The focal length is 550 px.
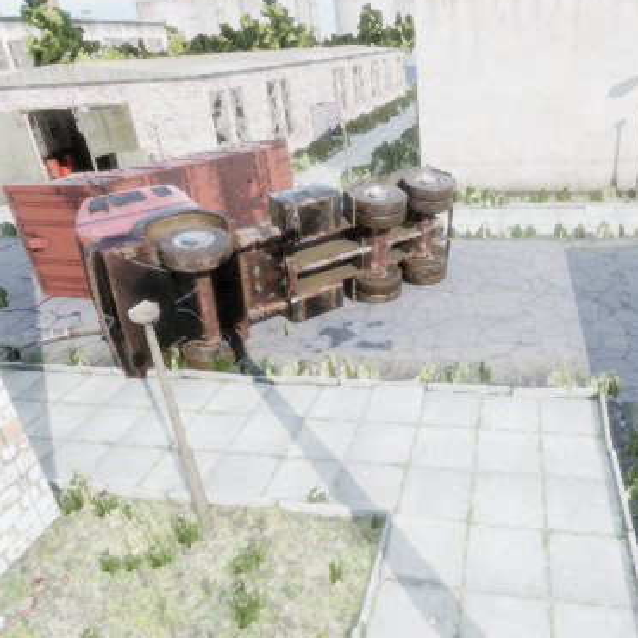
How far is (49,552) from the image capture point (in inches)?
319

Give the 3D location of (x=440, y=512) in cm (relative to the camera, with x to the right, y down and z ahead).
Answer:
(170, 264, 743)

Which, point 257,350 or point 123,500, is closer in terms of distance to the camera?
point 123,500

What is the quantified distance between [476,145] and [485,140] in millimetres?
382

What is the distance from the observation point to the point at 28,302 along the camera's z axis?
16.5 metres

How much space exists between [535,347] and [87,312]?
11.1 meters

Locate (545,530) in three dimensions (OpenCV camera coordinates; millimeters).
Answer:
(2963, 2745, 6839)

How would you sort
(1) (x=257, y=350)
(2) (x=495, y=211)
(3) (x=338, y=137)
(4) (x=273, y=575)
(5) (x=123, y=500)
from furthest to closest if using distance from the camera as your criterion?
(3) (x=338, y=137), (2) (x=495, y=211), (1) (x=257, y=350), (5) (x=123, y=500), (4) (x=273, y=575)

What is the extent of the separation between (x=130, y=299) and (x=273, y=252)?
291cm

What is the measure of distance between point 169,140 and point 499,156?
14.8m

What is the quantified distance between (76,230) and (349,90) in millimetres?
38329

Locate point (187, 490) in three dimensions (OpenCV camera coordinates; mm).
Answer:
(-1871, 2536, 8727)

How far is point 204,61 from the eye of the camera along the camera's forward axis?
31220mm

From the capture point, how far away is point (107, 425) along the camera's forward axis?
10622 millimetres

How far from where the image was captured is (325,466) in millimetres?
8666

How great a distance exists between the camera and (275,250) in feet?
39.5

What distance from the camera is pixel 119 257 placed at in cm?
1049

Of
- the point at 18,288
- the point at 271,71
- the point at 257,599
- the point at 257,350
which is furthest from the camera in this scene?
the point at 271,71

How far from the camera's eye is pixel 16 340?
14442mm

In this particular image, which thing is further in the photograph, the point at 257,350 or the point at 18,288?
the point at 18,288

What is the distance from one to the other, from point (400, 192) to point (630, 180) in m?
12.1

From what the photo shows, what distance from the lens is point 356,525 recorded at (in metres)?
7.53
